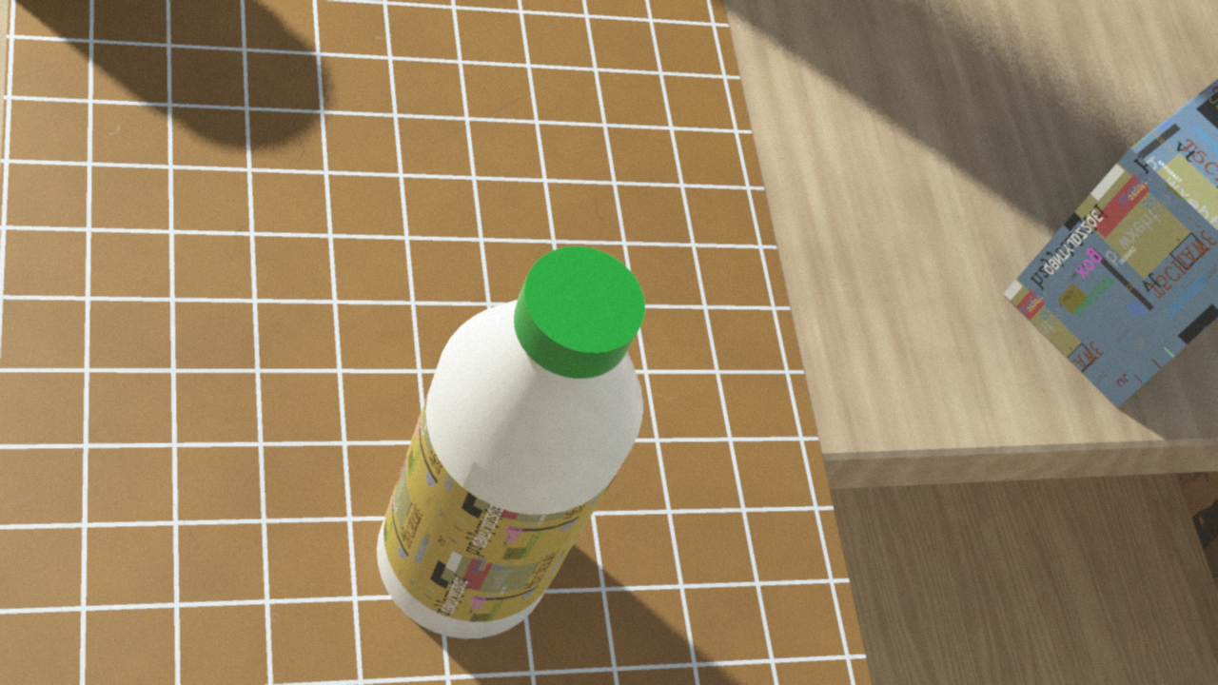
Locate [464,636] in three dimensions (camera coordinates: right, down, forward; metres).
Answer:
(-0.045, 0.092, 0.520)

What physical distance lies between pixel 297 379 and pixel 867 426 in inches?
7.99

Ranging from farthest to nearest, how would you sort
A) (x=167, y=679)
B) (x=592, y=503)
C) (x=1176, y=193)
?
(x=1176, y=193)
(x=167, y=679)
(x=592, y=503)

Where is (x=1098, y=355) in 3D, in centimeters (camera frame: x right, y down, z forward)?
(18.4, 0.5, 62.8)

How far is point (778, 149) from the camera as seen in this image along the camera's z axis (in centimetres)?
65.6

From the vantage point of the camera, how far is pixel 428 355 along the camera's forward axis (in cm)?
56.9

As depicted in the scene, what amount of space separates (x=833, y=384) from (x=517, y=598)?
16.5 centimetres

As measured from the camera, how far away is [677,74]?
0.661m

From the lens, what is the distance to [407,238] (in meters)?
0.590

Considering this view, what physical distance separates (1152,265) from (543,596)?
243 millimetres

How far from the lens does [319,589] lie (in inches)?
20.38

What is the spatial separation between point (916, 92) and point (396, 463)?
0.929 ft

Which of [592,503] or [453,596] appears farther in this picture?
[453,596]

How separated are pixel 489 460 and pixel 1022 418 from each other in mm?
268

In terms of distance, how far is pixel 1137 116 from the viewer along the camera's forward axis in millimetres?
718

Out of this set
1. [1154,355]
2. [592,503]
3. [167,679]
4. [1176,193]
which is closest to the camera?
[592,503]

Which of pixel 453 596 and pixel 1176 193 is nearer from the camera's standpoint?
pixel 453 596

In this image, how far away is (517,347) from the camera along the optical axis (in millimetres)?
413

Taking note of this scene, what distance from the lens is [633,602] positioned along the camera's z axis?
54.3cm

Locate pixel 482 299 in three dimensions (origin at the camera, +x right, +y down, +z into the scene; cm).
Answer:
(-4.4, -1.5, 58.6)

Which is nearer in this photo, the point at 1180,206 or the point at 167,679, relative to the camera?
the point at 167,679

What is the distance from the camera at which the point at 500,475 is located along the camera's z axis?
1.402 ft
